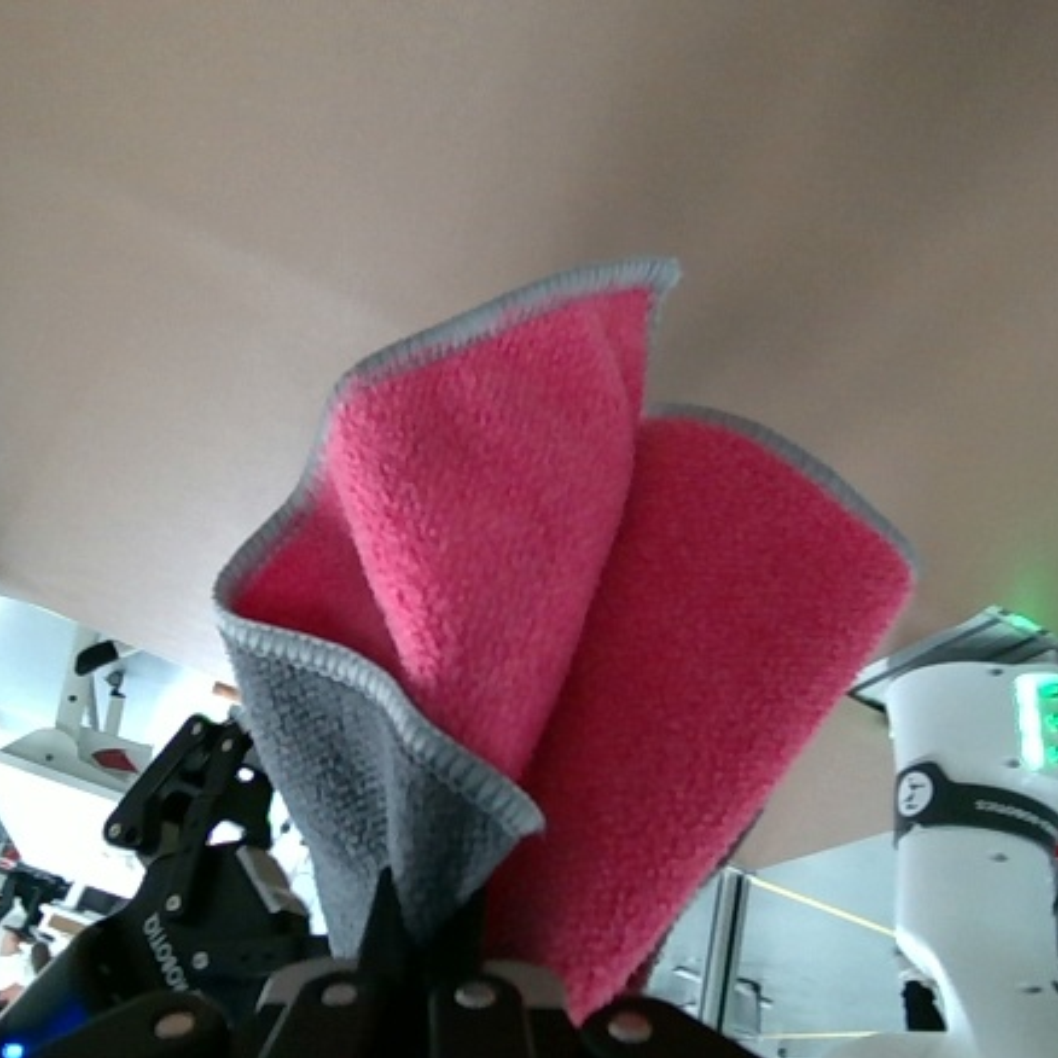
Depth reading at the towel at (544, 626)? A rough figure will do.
17 cm.
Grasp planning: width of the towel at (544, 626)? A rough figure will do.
11 cm.
